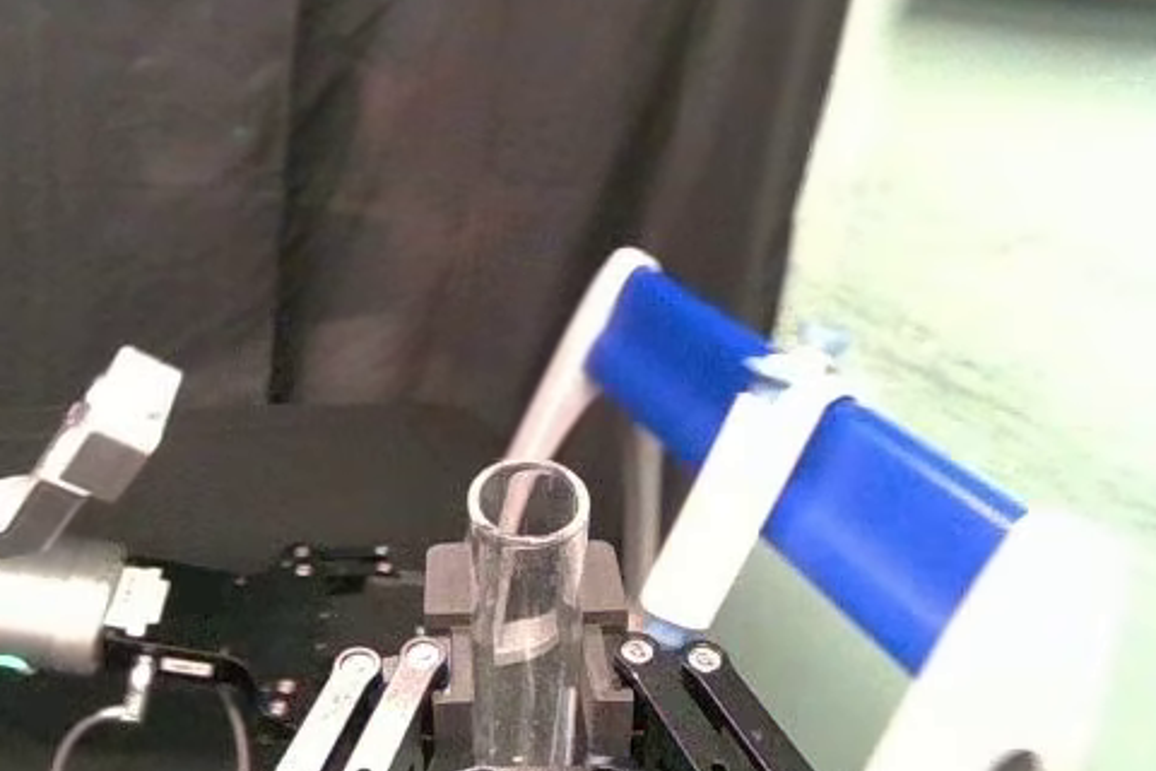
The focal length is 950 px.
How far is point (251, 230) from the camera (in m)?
0.804
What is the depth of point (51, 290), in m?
0.776
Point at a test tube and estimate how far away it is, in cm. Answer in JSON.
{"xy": [528, 507], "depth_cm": 16.2}
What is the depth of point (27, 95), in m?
0.716
